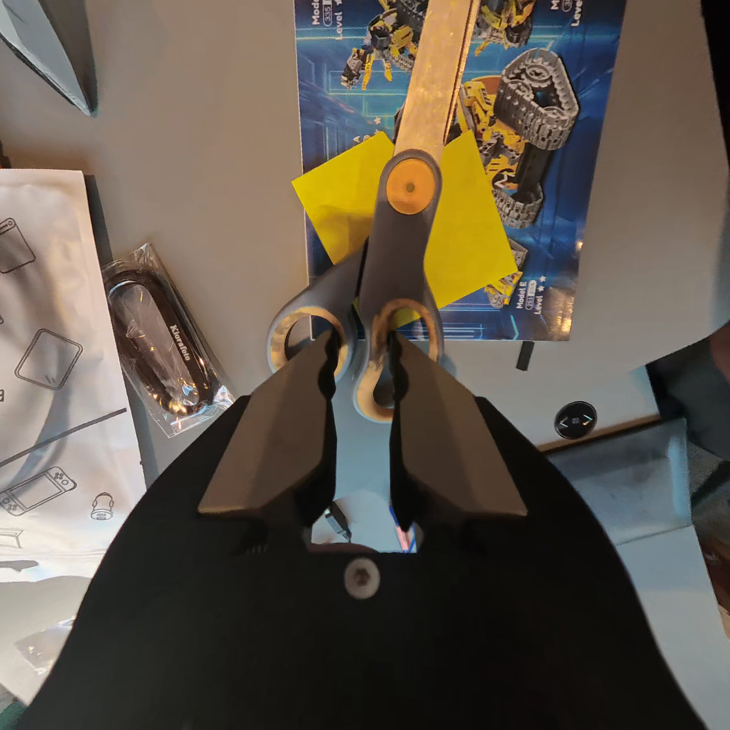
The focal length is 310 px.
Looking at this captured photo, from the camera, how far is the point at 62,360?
0.484ft

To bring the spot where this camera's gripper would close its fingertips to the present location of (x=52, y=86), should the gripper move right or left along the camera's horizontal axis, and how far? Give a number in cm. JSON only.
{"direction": "left", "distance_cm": 12.0}

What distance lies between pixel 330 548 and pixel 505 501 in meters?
0.273

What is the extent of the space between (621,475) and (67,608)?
434mm

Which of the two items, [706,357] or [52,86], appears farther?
[706,357]

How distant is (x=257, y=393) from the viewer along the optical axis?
0.095m

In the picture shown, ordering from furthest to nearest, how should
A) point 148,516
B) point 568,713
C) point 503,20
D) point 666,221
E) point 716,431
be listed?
point 716,431, point 666,221, point 503,20, point 148,516, point 568,713

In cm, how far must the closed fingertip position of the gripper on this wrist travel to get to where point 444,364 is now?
4.6

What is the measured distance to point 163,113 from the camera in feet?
0.432

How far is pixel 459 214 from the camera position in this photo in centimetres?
13.8

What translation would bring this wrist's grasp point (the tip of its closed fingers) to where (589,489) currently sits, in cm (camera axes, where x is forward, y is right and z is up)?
(11.4, 19.5, -12.3)

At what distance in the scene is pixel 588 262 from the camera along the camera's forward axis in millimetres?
147

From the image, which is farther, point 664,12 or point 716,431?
point 716,431

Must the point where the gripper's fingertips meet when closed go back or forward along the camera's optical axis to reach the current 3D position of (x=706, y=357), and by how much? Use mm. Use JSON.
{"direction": "forward", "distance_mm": 67}

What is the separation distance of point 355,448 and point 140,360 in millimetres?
122

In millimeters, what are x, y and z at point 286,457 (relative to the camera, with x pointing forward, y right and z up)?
(75, -19, -23)

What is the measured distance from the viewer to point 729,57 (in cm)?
13.0

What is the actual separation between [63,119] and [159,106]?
0.043 metres

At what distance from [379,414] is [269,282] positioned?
86mm

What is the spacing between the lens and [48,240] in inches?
5.41

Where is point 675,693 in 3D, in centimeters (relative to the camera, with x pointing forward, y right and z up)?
(4.2, 4.3, -4.5)

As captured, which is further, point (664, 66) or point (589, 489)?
point (589, 489)

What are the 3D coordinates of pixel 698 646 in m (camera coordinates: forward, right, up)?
(0.325, 0.354, -0.299)

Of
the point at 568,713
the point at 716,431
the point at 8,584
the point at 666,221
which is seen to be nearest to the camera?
the point at 568,713

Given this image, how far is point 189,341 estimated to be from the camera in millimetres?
154

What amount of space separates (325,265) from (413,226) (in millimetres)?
50

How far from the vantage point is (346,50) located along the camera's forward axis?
4.78 inches
